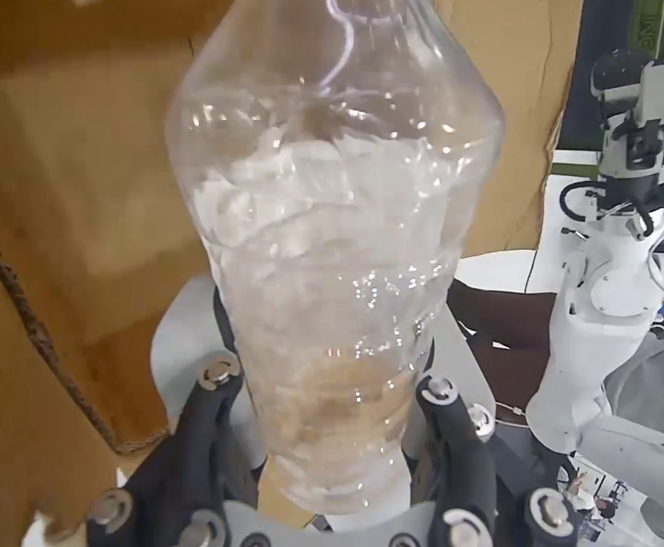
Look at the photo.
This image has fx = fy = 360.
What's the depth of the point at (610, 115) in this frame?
0.358 meters
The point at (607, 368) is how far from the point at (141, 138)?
0.621 meters
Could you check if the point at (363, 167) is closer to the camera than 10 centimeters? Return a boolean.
true
